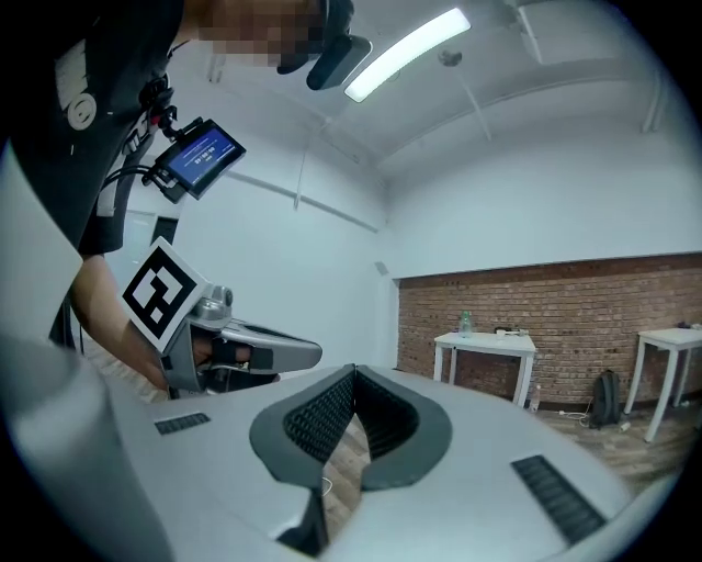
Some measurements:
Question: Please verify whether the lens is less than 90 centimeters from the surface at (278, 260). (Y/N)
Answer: N

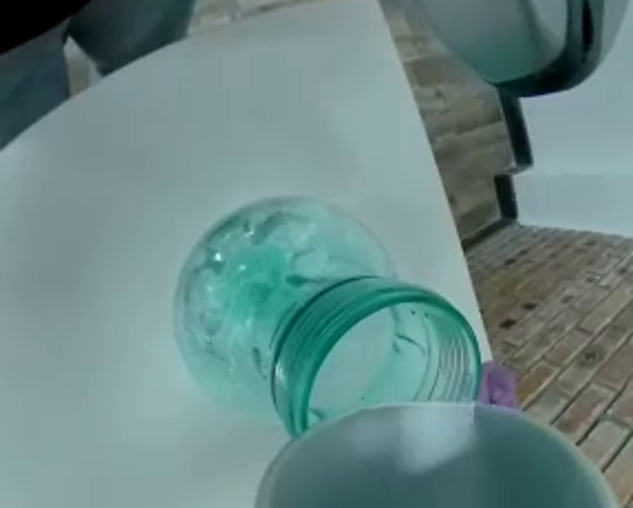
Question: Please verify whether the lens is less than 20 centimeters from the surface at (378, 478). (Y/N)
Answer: Y

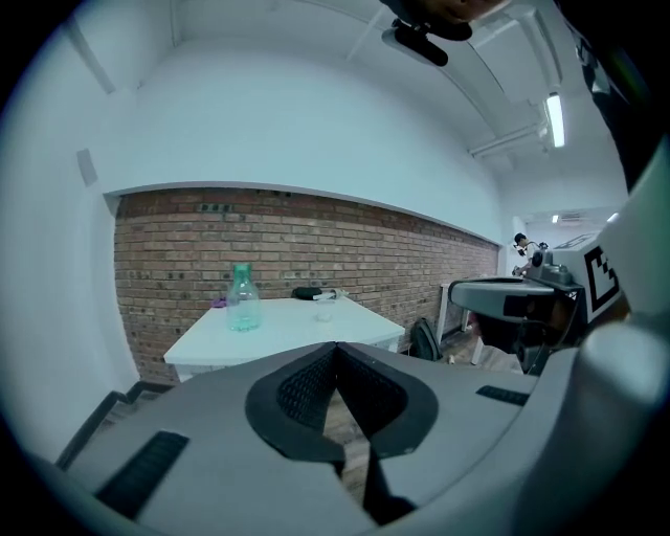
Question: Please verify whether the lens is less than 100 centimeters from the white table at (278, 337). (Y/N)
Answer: Y

